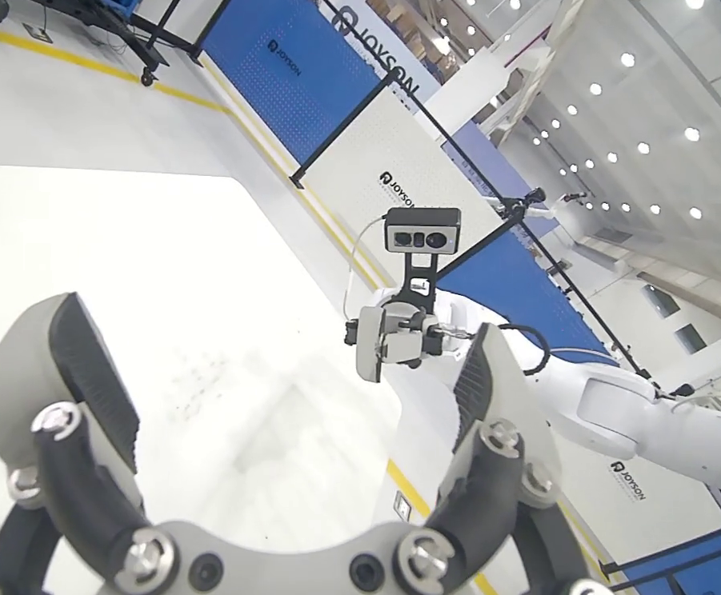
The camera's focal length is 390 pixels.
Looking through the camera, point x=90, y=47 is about 186.0cm away.
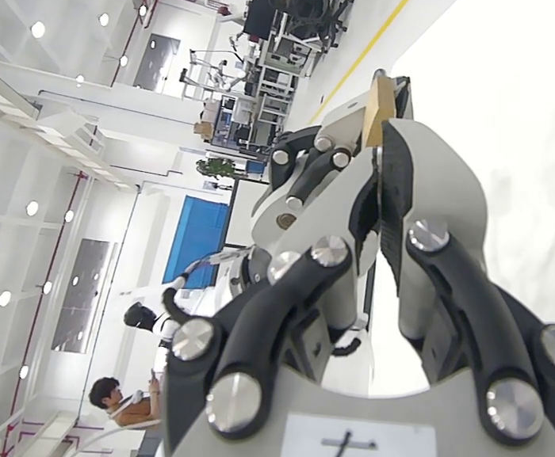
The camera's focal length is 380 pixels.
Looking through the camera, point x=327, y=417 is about 7.8cm away.
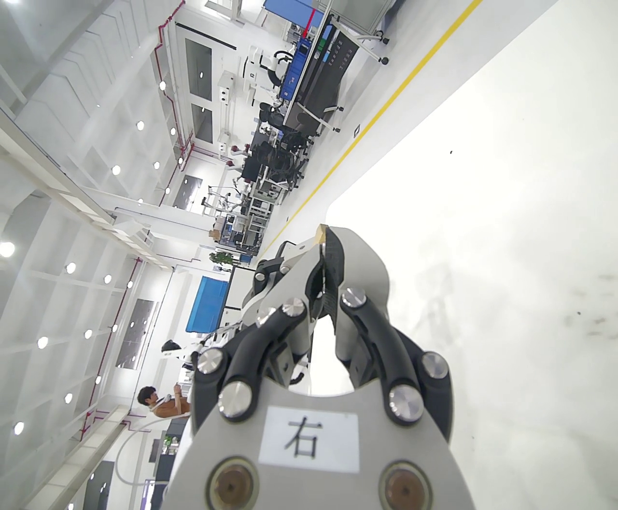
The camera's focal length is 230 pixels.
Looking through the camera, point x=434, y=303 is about 31.1cm away.
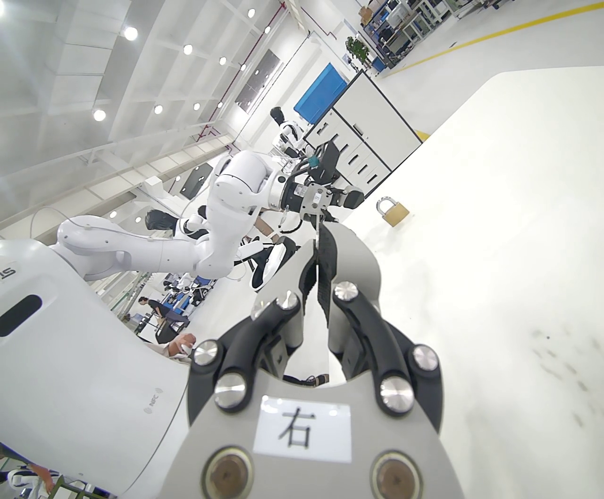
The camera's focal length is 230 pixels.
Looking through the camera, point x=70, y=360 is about 29.3cm away.
